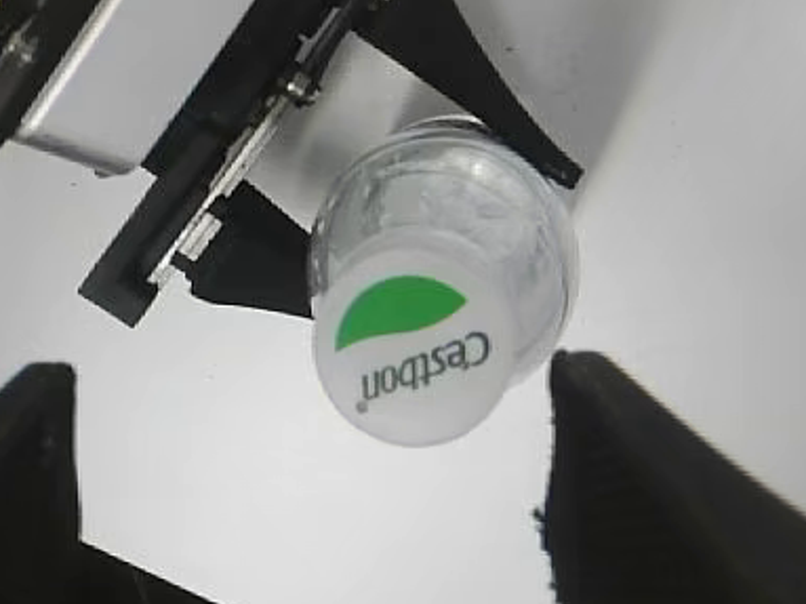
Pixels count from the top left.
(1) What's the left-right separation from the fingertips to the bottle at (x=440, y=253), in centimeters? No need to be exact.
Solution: Roughly 2 cm right for the bottle at (x=440, y=253).
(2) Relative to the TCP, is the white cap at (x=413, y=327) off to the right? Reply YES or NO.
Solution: YES
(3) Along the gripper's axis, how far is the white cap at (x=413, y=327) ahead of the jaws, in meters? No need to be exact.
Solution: 0.03 m along the approach axis.
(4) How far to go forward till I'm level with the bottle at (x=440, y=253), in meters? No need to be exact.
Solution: 0.04 m or so.
